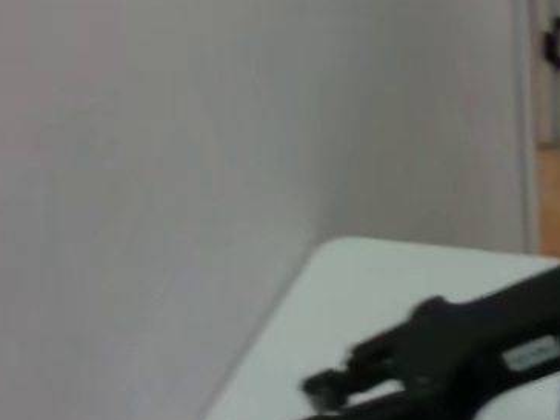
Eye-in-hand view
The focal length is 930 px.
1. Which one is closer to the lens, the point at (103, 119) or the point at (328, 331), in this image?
The point at (103, 119).
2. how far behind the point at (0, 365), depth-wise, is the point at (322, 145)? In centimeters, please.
27.2cm.
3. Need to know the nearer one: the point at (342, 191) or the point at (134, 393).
The point at (134, 393).
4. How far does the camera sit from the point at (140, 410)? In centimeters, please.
51.1cm.
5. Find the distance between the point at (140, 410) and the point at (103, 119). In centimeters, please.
16.2cm.
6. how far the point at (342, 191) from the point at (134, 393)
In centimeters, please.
27.6cm.
